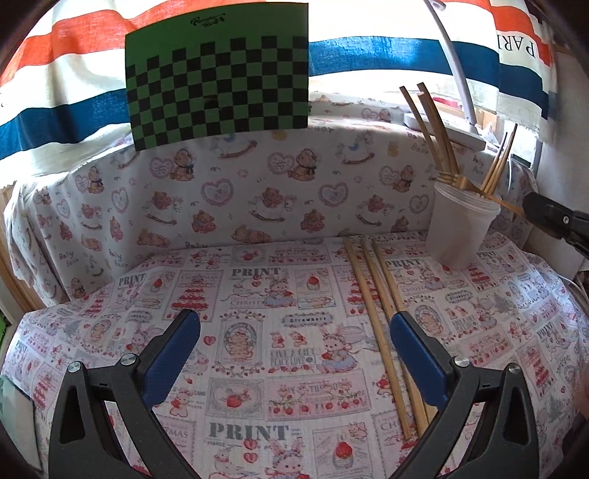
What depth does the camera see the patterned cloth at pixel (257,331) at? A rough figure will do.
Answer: 0.18 m
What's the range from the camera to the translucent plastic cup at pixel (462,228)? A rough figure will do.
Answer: 0.21 m
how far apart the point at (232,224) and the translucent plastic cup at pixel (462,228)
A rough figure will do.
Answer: 0.27 m
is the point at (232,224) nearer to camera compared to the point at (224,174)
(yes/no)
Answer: no
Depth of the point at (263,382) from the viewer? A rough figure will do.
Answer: 0.14 m
